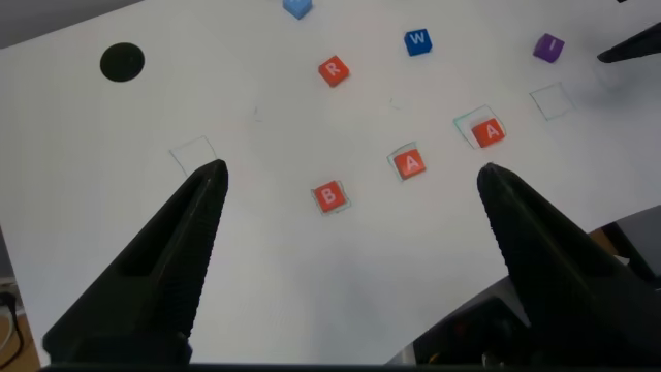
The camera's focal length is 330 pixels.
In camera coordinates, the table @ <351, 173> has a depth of 43.4cm.
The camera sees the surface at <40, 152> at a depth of 42.2cm.
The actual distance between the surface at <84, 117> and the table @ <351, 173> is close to 35.8cm.
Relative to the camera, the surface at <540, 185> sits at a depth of 44.4cm.
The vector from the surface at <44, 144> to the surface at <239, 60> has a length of 27.1cm.
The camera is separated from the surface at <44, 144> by 42.4cm.
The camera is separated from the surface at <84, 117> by 43.3cm.
